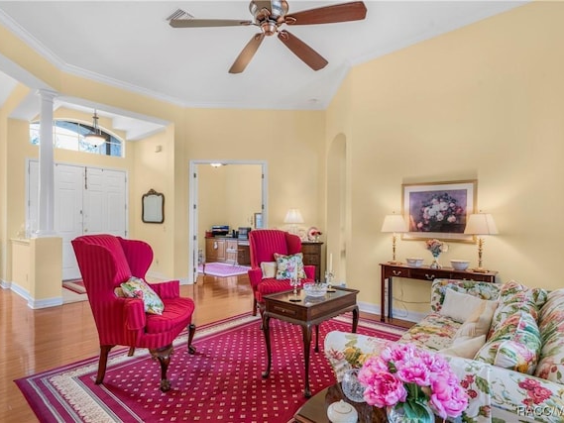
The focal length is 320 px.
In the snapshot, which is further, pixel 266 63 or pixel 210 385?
pixel 266 63

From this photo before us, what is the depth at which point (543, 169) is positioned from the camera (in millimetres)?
3258

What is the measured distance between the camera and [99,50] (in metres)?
4.18

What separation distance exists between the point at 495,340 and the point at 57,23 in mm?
4908

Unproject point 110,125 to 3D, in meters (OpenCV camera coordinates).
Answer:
(-3.93, -1.97, 7.32)

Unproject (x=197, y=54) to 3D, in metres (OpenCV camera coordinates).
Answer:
(-1.15, -2.13, 4.39)

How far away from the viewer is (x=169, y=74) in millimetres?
4986

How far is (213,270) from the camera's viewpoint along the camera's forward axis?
7.82 meters

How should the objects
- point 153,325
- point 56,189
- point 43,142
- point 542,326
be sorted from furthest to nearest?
1. point 56,189
2. point 43,142
3. point 153,325
4. point 542,326

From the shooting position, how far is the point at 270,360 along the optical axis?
2.62 m

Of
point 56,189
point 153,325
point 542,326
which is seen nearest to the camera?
point 542,326

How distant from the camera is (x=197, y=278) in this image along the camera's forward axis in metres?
6.80

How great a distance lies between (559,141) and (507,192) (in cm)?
63

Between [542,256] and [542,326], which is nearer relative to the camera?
[542,326]

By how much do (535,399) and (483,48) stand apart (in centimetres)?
372

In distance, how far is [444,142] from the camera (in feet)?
12.8

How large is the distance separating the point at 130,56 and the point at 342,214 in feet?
14.3

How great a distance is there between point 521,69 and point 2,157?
8.00 metres

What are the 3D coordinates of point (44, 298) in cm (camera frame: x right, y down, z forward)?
(-340, 125, 455)

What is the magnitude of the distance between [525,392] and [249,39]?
424cm

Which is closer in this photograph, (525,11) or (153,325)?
(153,325)

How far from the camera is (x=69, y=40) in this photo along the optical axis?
3935mm

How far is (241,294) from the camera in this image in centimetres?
550
